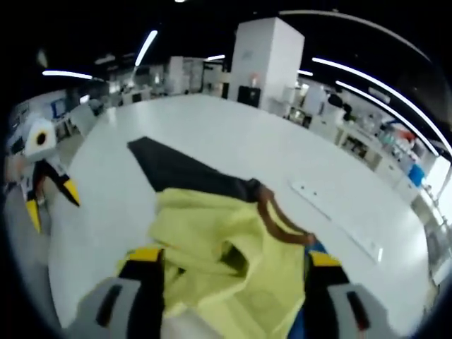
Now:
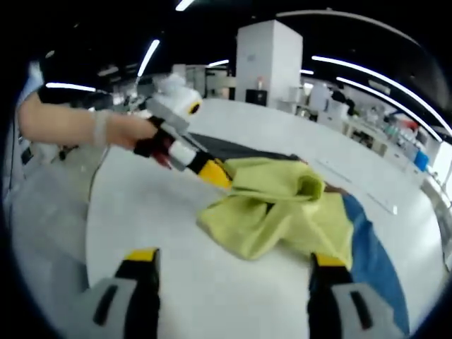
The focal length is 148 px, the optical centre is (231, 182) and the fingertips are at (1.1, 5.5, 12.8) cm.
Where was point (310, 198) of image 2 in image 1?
[235, 274]
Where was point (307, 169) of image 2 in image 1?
[244, 223]
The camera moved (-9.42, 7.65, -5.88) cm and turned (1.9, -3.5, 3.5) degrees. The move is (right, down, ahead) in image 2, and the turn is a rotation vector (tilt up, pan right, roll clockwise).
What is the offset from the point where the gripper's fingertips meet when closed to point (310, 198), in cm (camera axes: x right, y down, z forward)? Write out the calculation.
Match in image 1: (235, 274)
Lens distortion: too large to triangulate
Depth ≈ 18.7 cm
Right of the camera ≈ 11.0 cm
Down from the camera ≈ 2.3 cm
From the fingertips = (right, down, depth) - fingertips = (11.0, 2.3, 18.7) - (1.1, 5.5, 12.8) = (9.9, -3.2, 5.9) cm
Would the fingertips close on that exact spot? no
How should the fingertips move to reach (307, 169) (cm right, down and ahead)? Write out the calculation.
Match in image 1: (244, 223)
Lens distortion: small
With the camera's turn undone = (244, 223) rotated by (-1.9, 3.5, -3.5) degrees = (256, 228)
Parallax in y = 228 - 169 = 59 px
Pixels from centre = 228 - 182 = 46 px
Depth = (focal length × move down - pixels from centre × move ahead) / parallax = (148 × 7.65 - 46 × (-5.88)) / 59 = (1132.2 - (-270.48)) / 59 = 1402.68 / 59 = 23.8 cm
Right of the camera ≈ 13.4 cm
Down from the camera ≈ -2.3 cm
From the fingertips = (right, down, depth) - fingertips = (13.4, -2.3, 23.8) - (1.1, 5.5, 12.8) = (12.3, -7.8, 11.0) cm
Would the fingertips close on that exact spot? no
